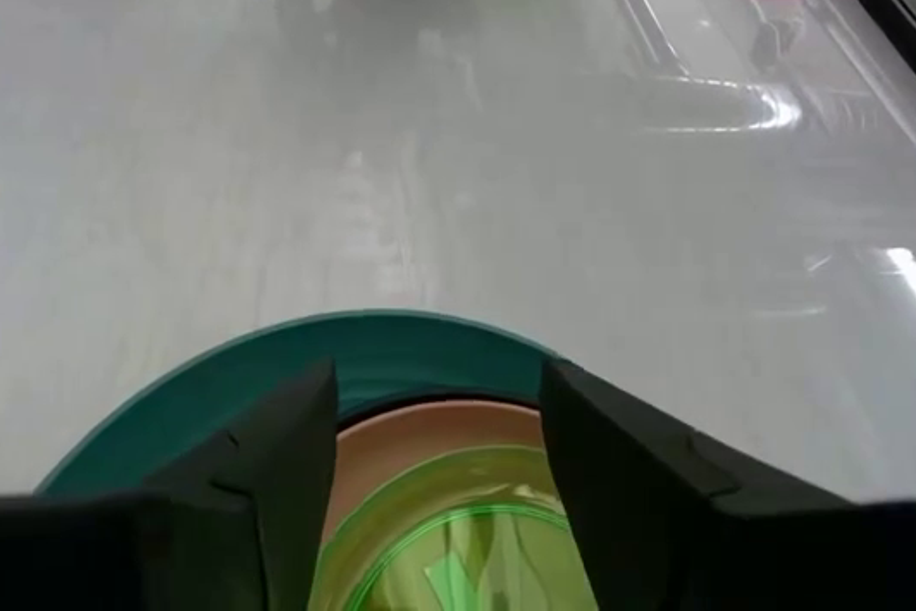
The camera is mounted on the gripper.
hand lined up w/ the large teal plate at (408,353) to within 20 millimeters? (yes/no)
No.
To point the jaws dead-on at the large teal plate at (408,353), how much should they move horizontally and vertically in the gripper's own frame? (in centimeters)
0.4 left, 3.9 down
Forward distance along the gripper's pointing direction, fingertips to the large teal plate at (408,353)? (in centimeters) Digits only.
10.1
